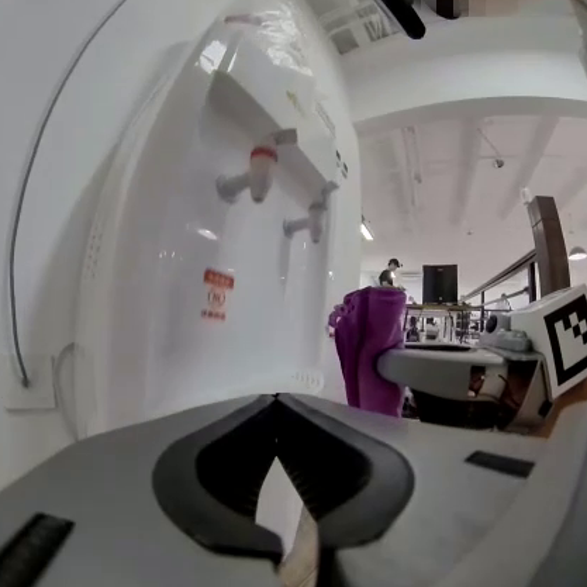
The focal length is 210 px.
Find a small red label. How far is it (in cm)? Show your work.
Pixel: (220, 293)
Edges: (217, 321), (219, 271)
Apparent size = √((219 − 217)² + (321 − 271)²) = 50 px
True size ≈ 4.8 cm
Distance from the camera = focal length × true size ÷ apparent size = 210 × 4.8 ÷ 50 = 20.2 cm
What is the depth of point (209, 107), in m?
0.165
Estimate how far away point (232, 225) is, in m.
0.208
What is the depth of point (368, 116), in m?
1.446
